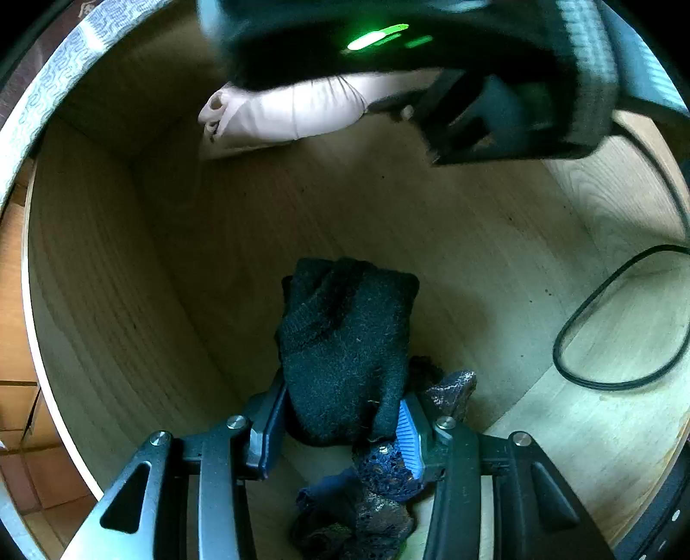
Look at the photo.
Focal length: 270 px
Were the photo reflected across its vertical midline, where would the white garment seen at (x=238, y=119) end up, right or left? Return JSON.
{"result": "right"}
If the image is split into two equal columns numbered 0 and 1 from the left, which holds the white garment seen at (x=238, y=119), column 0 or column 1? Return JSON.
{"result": "column 0"}
